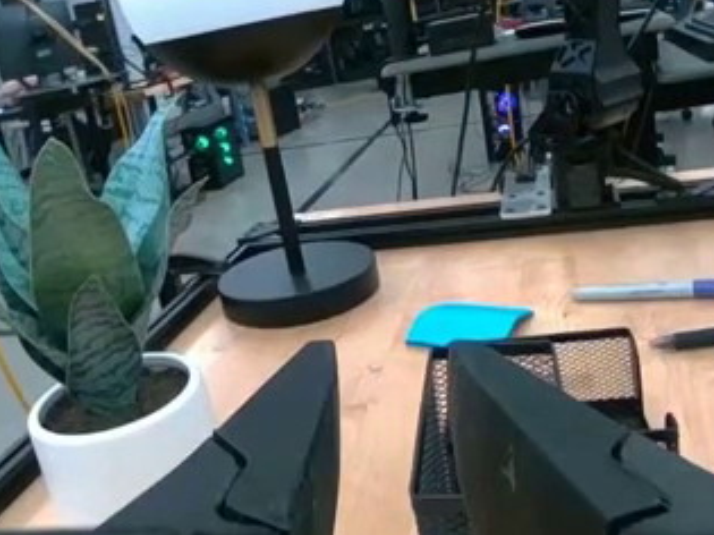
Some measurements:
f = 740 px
pixel (610,214)/pixel (463,409) closer to camera ... pixel (463,409)
pixel (488,420)/pixel (413,1) closer to camera ... pixel (488,420)
pixel (425,89)/pixel (270,440) closer to camera ... pixel (270,440)
pixel (279,329) depth from viewpoint ... 636 mm
